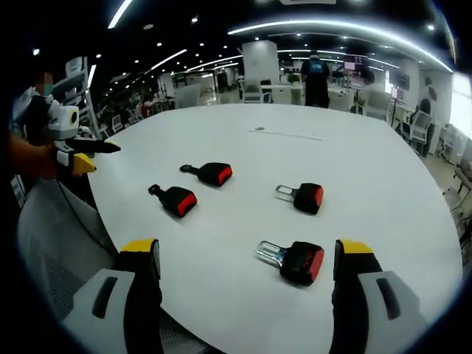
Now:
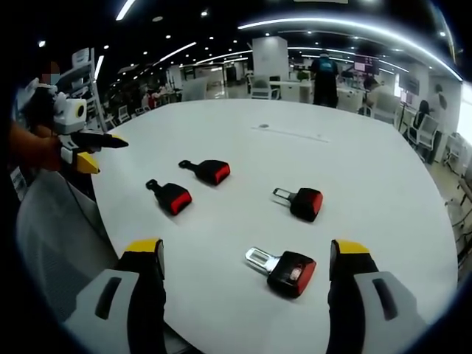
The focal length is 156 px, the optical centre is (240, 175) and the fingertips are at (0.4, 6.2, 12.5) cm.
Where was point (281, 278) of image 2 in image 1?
[293, 268]
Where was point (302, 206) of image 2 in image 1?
[305, 200]
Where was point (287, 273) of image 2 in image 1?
[298, 262]
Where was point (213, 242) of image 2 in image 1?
[222, 240]
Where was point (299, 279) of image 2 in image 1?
[311, 267]
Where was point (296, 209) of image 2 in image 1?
[300, 203]
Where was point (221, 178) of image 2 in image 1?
[224, 180]
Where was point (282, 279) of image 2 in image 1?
[294, 269]
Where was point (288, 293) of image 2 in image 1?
[301, 281]
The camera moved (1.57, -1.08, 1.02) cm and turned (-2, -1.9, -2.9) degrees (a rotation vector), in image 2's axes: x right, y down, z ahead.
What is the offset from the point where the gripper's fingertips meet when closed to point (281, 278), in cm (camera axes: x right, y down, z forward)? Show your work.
Match in image 1: (293, 268)
Lens distortion: too large to triangulate
Depth ≈ 14.3 cm
Right of the camera ≈ 4.6 cm
Down from the camera ≈ 11.7 cm
From the fingertips = (right, down, depth) − fingertips = (4.6, 11.7, 14.3) − (0.4, 6.2, 12.5) = (4.2, 5.5, 1.8) cm
Is that point where the fingertips would close? no
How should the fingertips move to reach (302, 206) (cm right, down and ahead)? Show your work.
Match in image 1: (305, 200)
Lens distortion: small
With the camera's turn undone = (305, 200) rotated by (2, 1.9, 2.9) degrees = (310, 198)
Shift in x = 310 − 302 = 8 px, too small to triangulate
Depth ≈ 22.7 cm
Right of the camera ≈ 9.7 cm
Down from the camera ≈ 5.0 cm
From the fingertips = (right, down, depth) − fingertips = (9.7, 5.0, 22.7) − (0.4, 6.2, 12.5) = (9.3, -1.2, 10.2) cm
Is that point where the fingertips would close? no
